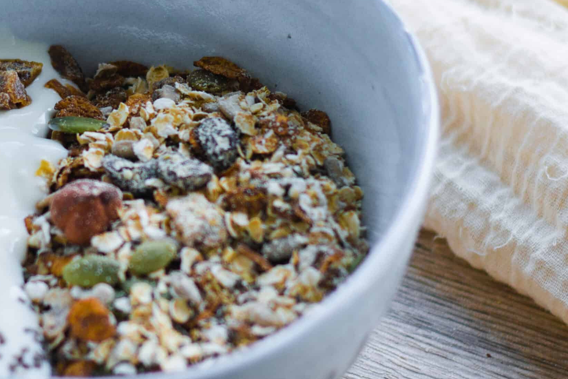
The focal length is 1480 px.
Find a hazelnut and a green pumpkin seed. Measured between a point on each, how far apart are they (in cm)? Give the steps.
Hazelnut: pixel (84, 208), depth: about 31.3 cm
Green pumpkin seed: pixel (92, 271), depth: about 30.5 cm
Gap in the image plane: about 1.2 cm
Depth gap = 31.3 - 30.5 = 0.8 cm
Distance = sqrt(gap in the image plane^2 + depth gap^2) = sqrt(1.2^2 + 0.8^2) = 1.4 cm
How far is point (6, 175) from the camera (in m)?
0.331
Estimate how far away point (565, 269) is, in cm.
35.3
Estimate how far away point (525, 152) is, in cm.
37.3
